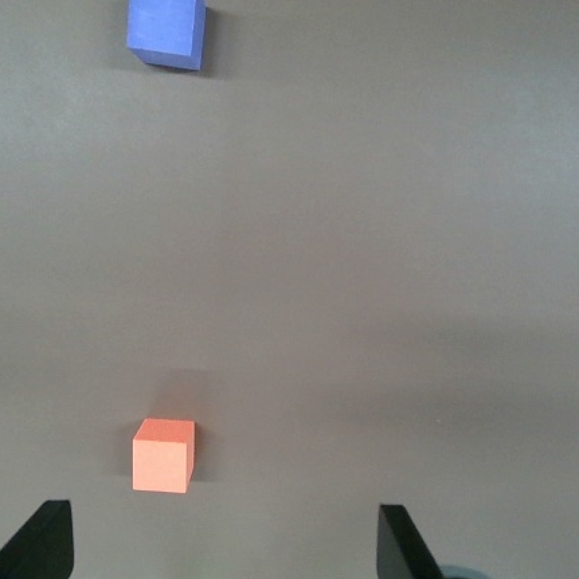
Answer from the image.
Input: Should a rope on the blue block seen at (167, 27) be pulled leftwards to centre it in the frame?
Output: no
Input: With the camera held level facing north, which way from centre lies the blue block seen at (167, 27), west or east?
Output: west
